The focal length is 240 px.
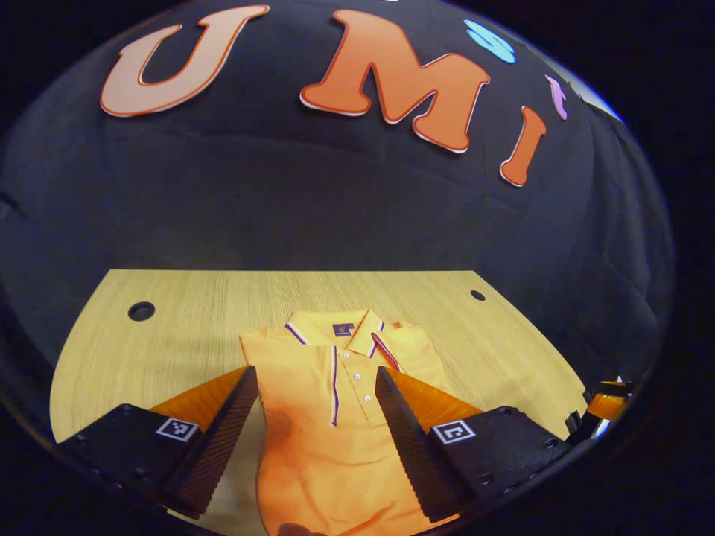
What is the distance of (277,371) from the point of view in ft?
0.955

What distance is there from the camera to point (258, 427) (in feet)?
0.696

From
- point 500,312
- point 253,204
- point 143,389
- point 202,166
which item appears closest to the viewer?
point 143,389

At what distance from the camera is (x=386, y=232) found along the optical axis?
56.0 centimetres

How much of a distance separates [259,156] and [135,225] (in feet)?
0.985

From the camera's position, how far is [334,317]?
42.9cm

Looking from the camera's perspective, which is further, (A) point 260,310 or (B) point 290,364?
(A) point 260,310

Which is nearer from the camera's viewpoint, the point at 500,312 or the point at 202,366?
the point at 202,366

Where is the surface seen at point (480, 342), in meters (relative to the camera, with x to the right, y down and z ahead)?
(0.291, 0.187, 0.477)

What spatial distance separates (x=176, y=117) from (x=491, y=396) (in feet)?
2.615

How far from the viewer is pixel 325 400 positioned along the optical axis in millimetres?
271

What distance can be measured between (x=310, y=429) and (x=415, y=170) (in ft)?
1.818

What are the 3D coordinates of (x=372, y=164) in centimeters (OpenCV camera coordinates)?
(3.6, -23.1, 43.0)

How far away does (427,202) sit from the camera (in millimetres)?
541

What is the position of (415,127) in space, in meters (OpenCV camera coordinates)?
(0.132, -0.318, 0.394)

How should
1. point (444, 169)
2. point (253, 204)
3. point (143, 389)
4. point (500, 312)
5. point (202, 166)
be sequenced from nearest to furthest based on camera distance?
point (143, 389) → point (202, 166) → point (253, 204) → point (444, 169) → point (500, 312)

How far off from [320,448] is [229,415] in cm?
21.3

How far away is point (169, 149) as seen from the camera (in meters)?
0.265

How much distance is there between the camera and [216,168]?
1.078 ft

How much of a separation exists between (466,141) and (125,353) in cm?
81.5

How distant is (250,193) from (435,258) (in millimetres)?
534

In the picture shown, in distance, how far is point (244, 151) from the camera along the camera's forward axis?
330 millimetres
